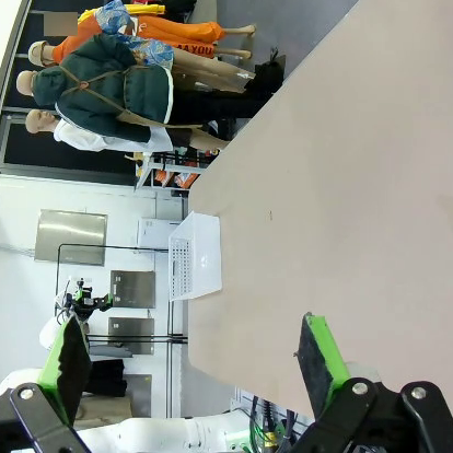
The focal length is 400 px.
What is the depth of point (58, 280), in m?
4.066
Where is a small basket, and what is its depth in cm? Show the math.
Pixel: (193, 242)
Opposite edges: (193, 212), (195, 296)
Span in the image = √((195 - 193)² + (296 - 212)²) = 84 px
Real span ≈ 23.7 cm
Distance = focal length × real span / span in the image = 400 × 23.7 / 84 = 112.9 cm
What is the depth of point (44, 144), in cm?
443.2
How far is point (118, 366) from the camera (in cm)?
392.6
